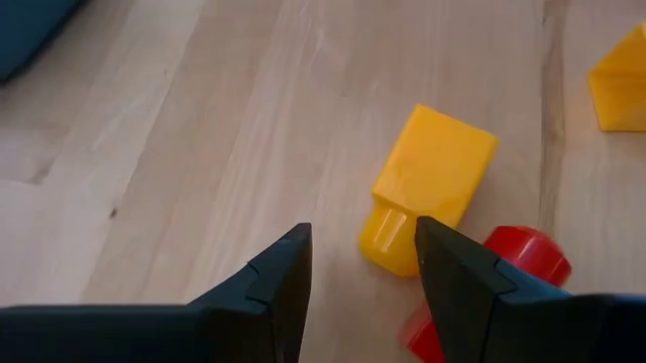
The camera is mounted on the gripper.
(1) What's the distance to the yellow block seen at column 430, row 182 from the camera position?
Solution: 115 mm
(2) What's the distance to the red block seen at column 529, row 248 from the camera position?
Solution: 102 mm
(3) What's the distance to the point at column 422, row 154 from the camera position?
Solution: 118 mm
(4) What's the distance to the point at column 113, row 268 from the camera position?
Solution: 145 mm
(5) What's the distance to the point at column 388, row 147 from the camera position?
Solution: 150 mm
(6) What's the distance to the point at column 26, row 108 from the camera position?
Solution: 181 mm
